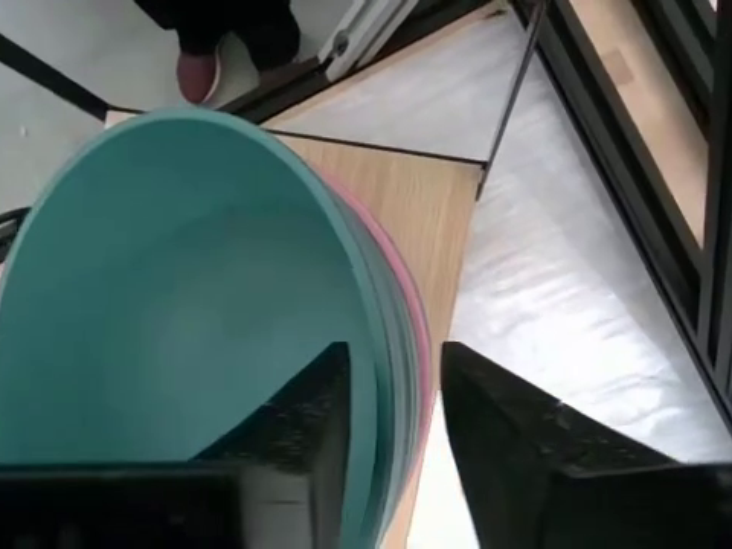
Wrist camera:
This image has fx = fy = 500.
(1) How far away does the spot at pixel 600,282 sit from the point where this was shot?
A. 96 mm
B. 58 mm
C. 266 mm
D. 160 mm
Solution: C.
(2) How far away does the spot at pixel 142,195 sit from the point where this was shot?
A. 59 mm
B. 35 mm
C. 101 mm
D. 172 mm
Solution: D.
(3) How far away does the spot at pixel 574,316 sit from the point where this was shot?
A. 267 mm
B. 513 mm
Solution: A.
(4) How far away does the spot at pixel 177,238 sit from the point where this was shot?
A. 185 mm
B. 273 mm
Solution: A.
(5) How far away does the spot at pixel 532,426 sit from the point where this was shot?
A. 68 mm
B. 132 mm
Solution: A.
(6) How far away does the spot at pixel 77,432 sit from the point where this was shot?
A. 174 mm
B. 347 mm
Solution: A.
